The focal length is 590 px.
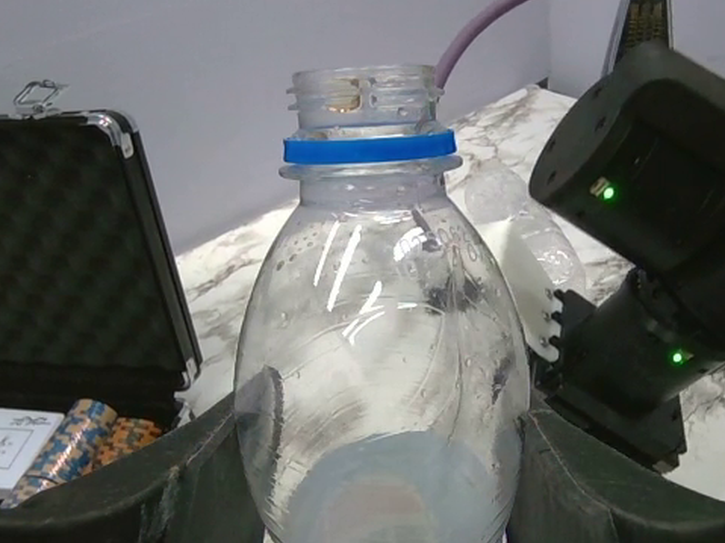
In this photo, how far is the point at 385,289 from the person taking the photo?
96 millimetres

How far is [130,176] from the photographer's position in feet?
1.317

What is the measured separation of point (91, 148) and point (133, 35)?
9.45 inches

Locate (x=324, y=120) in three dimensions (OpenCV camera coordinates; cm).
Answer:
(-0.6, -2.3, 9.5)

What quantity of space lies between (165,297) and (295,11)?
38.1 cm

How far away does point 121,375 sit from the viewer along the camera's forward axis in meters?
0.480

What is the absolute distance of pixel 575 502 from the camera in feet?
0.239

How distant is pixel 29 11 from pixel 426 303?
1.869ft

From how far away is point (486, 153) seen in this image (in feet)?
2.503

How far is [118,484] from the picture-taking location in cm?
8.1

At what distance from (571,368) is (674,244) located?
82 mm

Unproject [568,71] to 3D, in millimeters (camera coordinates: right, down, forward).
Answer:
(316, -306, 905)

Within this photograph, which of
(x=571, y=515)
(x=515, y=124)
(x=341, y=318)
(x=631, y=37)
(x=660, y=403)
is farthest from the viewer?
(x=515, y=124)

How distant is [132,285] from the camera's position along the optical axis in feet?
1.458

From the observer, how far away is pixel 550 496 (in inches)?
3.39

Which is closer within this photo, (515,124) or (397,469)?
(397,469)

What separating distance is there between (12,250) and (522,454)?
0.461 m

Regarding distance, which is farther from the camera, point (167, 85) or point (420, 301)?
point (167, 85)

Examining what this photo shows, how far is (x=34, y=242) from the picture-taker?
0.455 meters

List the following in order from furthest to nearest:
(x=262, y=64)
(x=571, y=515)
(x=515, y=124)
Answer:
(x=515, y=124), (x=262, y=64), (x=571, y=515)

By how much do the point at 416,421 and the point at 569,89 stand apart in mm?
935

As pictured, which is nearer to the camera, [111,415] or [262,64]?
[111,415]

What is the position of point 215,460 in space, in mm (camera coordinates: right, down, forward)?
(-24, 31, 96)
